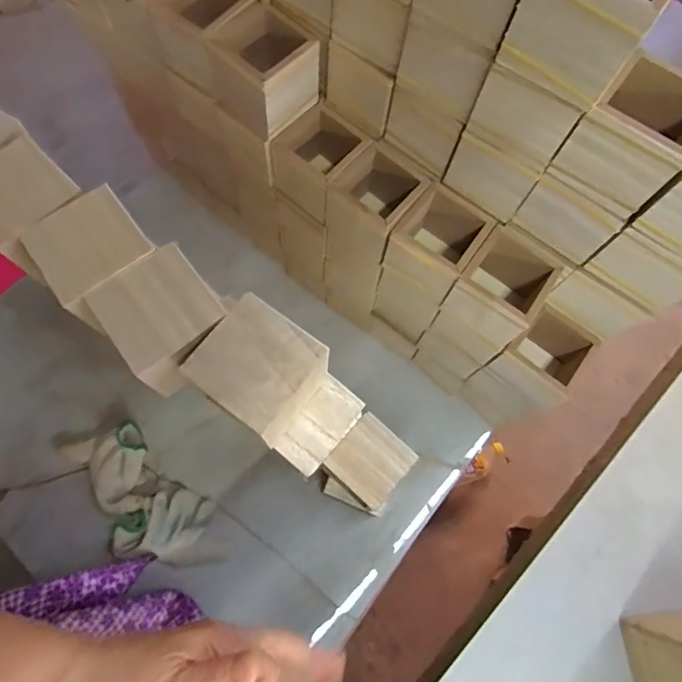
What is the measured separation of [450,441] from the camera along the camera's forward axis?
33.76 inches

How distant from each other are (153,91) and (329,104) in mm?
318

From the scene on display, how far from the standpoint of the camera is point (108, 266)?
430 millimetres

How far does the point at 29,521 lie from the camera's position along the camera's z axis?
2.602 ft

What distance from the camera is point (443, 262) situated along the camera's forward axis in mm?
563

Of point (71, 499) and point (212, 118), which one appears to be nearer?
point (212, 118)

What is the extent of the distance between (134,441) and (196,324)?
0.48 meters

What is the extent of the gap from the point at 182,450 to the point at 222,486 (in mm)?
90

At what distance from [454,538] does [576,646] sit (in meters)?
0.81

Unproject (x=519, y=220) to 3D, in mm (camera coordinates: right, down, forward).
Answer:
(203, -138, 567)

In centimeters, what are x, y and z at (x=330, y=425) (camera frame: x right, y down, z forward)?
(-1.1, 8.2, 49.8)

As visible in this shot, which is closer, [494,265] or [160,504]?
[494,265]

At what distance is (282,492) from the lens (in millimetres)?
833

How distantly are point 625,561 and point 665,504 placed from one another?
87 mm

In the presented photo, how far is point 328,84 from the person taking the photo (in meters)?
0.60

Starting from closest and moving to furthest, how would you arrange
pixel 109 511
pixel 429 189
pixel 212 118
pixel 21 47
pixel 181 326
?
pixel 181 326
pixel 429 189
pixel 212 118
pixel 109 511
pixel 21 47

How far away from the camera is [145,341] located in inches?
16.44

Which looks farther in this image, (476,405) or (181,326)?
(476,405)

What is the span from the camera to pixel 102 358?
34.72 inches

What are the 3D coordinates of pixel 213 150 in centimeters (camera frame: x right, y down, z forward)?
(-19.2, -28.6, 73.1)

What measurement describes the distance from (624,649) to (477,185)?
52.5cm

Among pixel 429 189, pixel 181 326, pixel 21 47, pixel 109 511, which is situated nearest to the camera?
pixel 181 326

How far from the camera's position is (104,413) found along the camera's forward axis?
84.7cm
